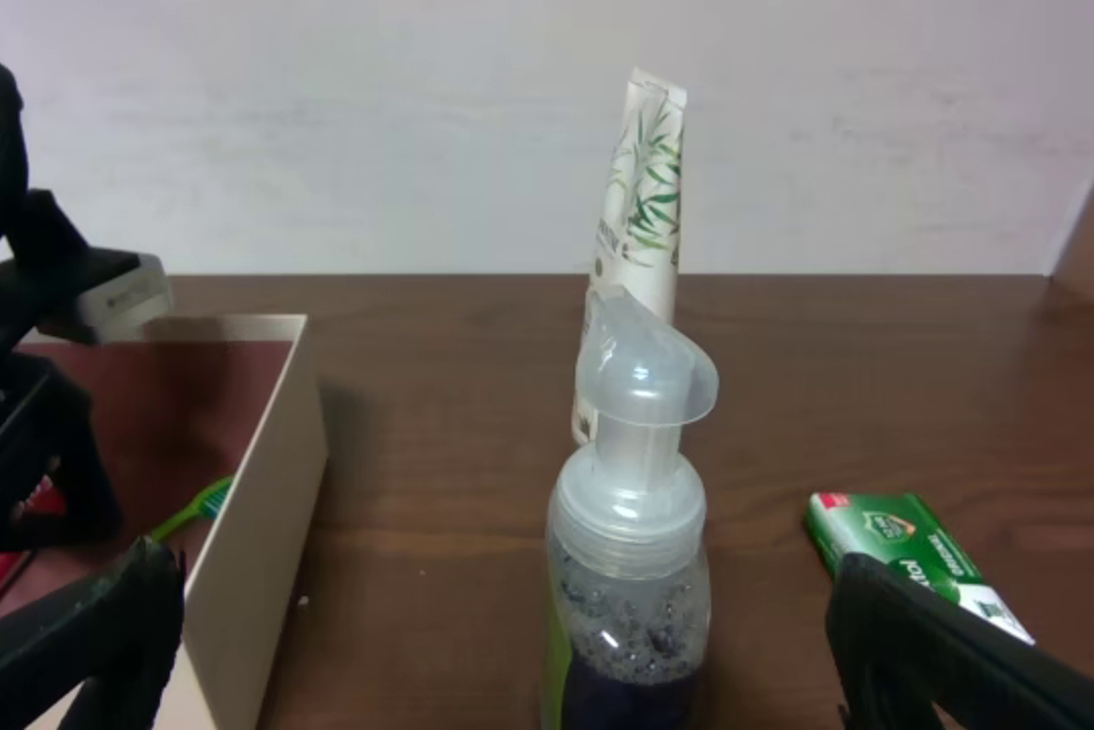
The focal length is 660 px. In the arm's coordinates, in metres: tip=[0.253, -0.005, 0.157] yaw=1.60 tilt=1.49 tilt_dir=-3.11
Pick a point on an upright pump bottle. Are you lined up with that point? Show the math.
Upright pump bottle: pixel (631, 505)
Spot straight below the gripper: below the picture
Offset right in the picture ≈ 0.031 m
Offset up in the picture ≈ 0.060 m
Picture right, in the arm's axes = (cos(yaw), sin(yaw)) = (cos(1.60), sin(1.60)) = (-0.029, 1.000)
Picture up, in the arm's axes = (-sin(yaw), cos(yaw)) = (-1.000, -0.029)
Move = offset right × picture right + offset up × picture up = 0.031 × (-0.029, 1.000) + 0.060 × (-1.000, -0.029) = (-0.061, 0.029) m
Goal = tip + move = (0.253, -0.005) + (-0.061, 0.029) = (0.192, 0.024) m
Length of the move = √((-0.061)² + 0.029²) = 0.068 m
Lined up (within 0.02 m)? 0.068 ≥ 0.02, so no
